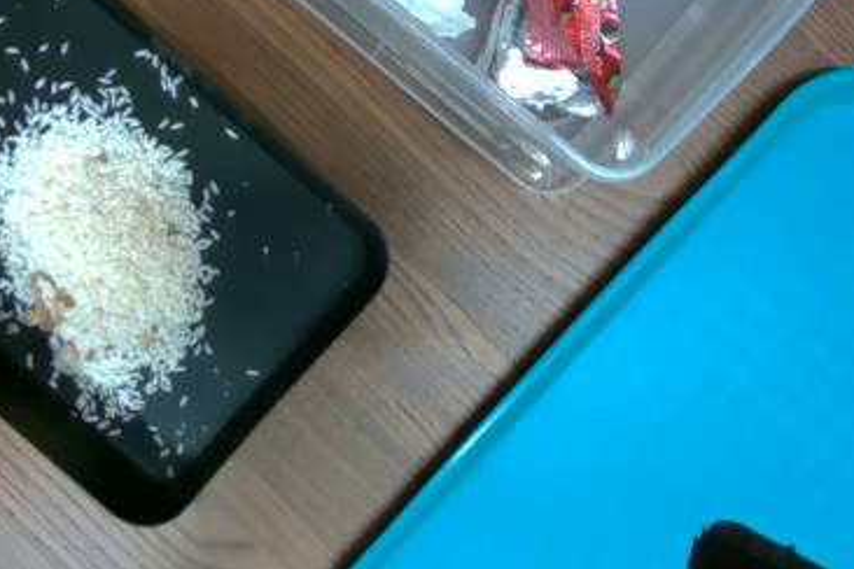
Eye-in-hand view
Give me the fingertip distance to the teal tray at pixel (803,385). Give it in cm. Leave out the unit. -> 37
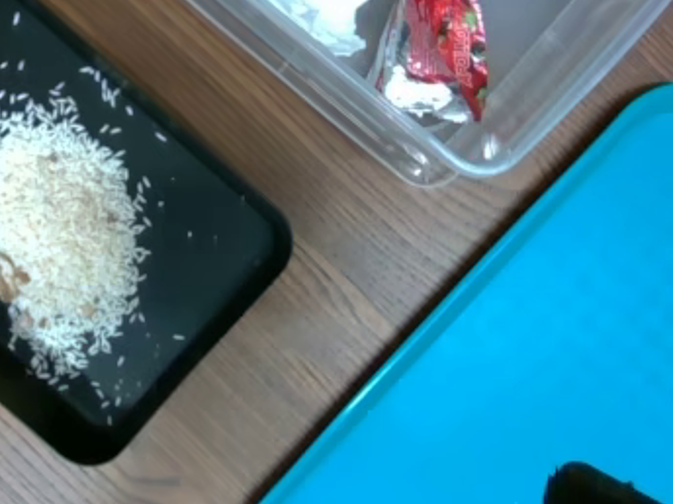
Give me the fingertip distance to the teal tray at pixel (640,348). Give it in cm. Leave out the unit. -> 37
